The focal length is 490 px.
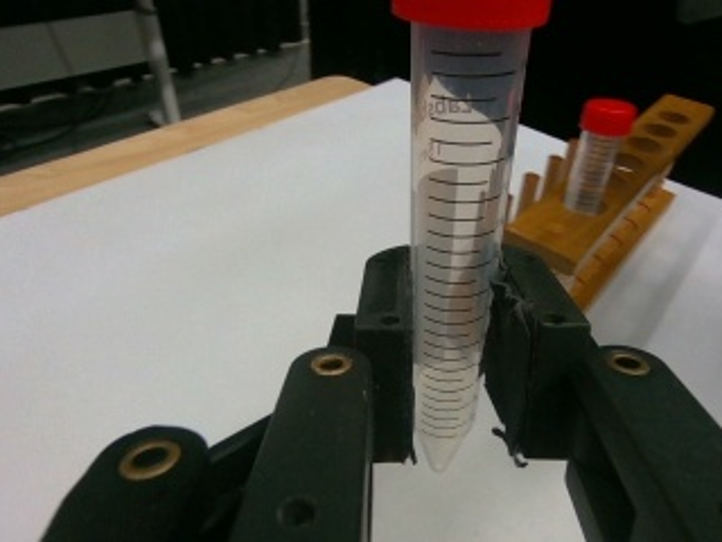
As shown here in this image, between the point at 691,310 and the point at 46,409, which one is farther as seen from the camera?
the point at 691,310

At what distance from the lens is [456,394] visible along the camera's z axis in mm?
101

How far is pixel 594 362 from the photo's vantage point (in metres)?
0.068

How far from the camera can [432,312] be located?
3.54 inches

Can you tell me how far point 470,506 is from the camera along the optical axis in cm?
20.3

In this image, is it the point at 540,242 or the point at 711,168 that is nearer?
the point at 540,242

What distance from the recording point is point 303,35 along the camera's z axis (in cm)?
248.8

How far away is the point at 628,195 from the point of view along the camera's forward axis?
9.23 inches

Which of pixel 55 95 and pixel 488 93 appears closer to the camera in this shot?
pixel 488 93

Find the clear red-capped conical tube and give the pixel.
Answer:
(463, 226)

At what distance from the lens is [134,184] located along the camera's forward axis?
0.387 meters

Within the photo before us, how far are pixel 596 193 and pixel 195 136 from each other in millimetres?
395

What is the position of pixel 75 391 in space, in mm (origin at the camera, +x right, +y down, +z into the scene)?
(-137, 58, 246)

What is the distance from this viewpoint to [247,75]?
2.220 metres

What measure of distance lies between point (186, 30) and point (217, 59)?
190 mm

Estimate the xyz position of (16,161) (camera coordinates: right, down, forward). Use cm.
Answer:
(-105.8, -33.9, 159.4)

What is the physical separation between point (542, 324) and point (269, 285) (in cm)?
24.9
